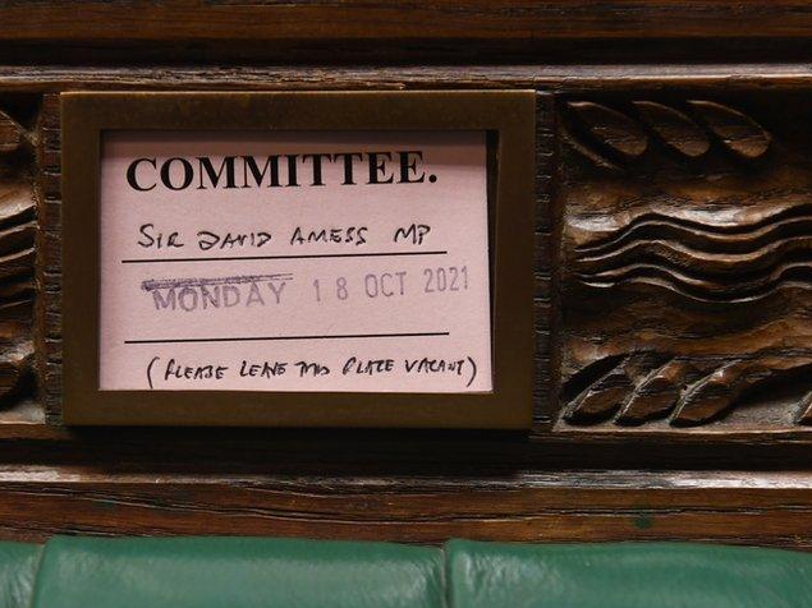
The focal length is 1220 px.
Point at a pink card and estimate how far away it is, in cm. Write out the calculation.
Position in the image: (294, 262)
Opposite edges: (99, 262), (486, 262)
Size in pixels = 486 - 99 = 387 px
Real size ≈ 8.9 cm
Distance = focal length · real size / size in pixels = 1220 · 8.9 / 387 = 28.1 cm
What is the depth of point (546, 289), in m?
0.280
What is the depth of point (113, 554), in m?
0.257
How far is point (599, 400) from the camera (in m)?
0.282
